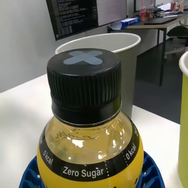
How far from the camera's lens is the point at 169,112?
153.6 cm

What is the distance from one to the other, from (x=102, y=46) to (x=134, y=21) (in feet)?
5.719

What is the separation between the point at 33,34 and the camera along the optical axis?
1.575 m

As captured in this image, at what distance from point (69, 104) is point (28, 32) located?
1711 millimetres

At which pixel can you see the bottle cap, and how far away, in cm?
[85,83], 6.8 cm

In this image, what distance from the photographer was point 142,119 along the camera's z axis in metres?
0.458

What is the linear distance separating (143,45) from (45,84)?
2.754 m

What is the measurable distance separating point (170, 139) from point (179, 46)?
10.304 feet

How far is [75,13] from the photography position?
153.0 cm

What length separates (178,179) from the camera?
11.55 inches

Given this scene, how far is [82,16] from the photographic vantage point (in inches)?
62.79

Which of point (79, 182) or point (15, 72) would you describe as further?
point (15, 72)

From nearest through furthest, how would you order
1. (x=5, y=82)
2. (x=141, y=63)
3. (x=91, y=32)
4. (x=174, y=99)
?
(x=5, y=82)
(x=174, y=99)
(x=91, y=32)
(x=141, y=63)

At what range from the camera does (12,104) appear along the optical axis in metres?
0.655

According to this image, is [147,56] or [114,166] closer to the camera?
[114,166]

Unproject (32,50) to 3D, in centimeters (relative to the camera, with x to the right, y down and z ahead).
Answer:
(-64.8, -45.4, 161.8)

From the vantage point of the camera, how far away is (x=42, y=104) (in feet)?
2.022

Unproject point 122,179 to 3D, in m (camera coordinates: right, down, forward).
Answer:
(0.015, 0.046, 0.081)
